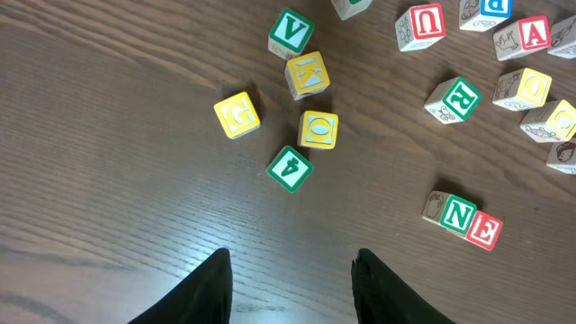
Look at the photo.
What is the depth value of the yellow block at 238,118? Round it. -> 10 in
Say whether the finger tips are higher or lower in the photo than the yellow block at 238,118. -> lower
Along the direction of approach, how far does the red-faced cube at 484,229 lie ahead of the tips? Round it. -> 6 in
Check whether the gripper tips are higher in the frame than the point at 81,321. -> yes
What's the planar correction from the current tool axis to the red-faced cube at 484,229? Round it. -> 7 in right and 4 in down
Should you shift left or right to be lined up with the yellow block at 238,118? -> left
